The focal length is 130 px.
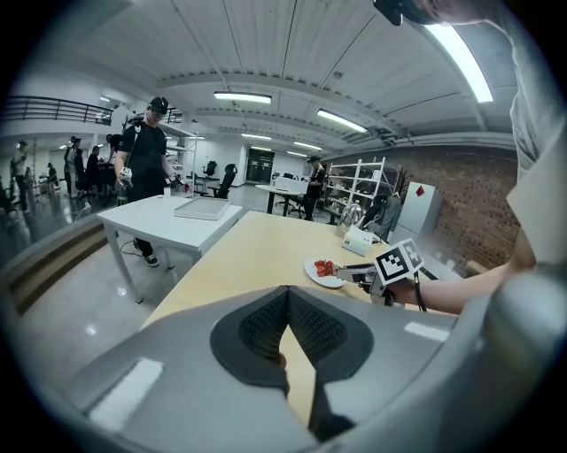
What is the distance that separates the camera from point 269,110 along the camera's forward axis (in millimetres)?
3090

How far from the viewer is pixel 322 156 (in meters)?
4.935

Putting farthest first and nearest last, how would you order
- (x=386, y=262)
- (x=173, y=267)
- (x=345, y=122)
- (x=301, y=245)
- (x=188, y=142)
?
(x=188, y=142) → (x=345, y=122) → (x=173, y=267) → (x=301, y=245) → (x=386, y=262)

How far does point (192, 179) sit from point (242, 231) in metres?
3.816

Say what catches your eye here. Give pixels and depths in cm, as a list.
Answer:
- plate (321,280): 38.0 cm

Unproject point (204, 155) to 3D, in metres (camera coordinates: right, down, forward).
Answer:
(-3.368, -2.843, 4.705)

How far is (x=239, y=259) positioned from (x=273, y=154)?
16.692 ft

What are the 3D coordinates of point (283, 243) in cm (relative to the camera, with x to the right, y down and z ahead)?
(-0.6, 8.9, 57.9)

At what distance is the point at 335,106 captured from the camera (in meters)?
2.309

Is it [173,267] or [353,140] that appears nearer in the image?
[173,267]

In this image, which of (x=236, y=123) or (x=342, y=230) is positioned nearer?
(x=342, y=230)

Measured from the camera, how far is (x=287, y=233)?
2.268 feet

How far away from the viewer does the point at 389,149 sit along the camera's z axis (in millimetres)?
2859

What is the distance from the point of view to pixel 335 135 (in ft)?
12.329

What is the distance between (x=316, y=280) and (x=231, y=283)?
24.5 cm

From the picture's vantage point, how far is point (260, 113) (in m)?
3.354

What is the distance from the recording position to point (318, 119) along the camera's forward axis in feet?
10.547

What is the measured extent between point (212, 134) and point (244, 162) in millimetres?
1887
